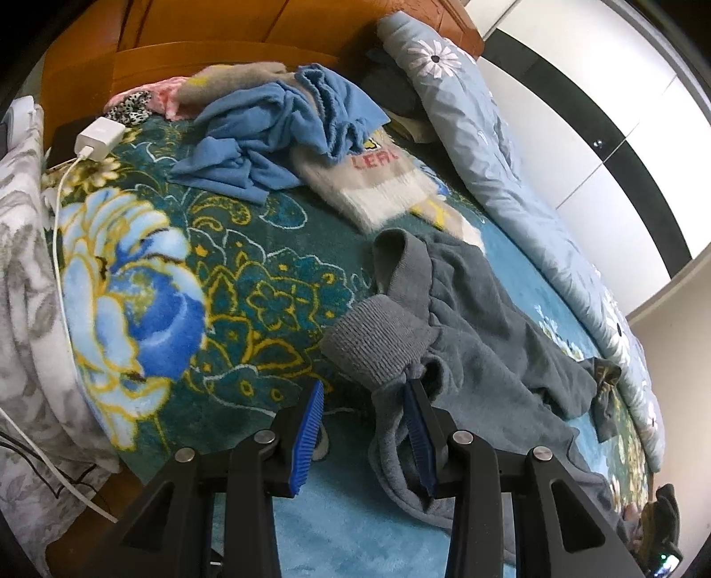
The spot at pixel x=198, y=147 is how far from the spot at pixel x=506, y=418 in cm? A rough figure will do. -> about 38 cm
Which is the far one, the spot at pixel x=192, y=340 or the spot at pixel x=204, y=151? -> the spot at pixel x=204, y=151
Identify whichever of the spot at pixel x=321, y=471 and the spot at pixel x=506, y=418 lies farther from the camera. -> the spot at pixel x=506, y=418
